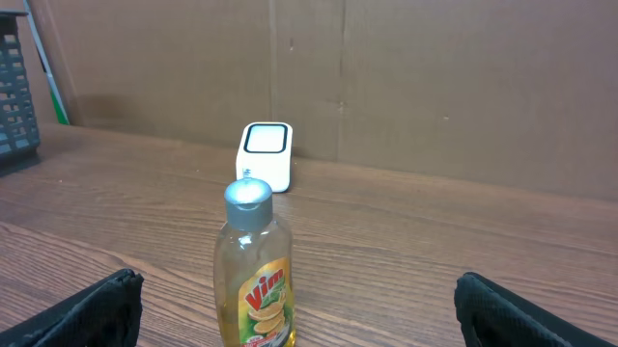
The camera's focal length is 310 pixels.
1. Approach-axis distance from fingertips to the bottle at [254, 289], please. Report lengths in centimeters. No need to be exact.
Estimated 9 centimetres.
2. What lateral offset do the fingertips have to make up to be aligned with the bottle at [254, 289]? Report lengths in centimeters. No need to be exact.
Just about 4 centimetres to the left.
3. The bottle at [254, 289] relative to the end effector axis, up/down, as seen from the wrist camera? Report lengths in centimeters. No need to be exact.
Roughly 9 centimetres down.
